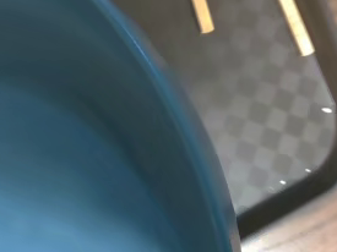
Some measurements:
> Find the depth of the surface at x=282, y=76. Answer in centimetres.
23.4 centimetres.
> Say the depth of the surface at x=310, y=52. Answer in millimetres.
235 millimetres.
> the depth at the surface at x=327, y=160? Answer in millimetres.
237 millimetres.
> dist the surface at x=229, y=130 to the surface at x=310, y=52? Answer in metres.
0.070 metres.
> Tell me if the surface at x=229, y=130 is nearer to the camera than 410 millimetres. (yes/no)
Yes.
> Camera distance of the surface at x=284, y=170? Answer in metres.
0.235 metres.
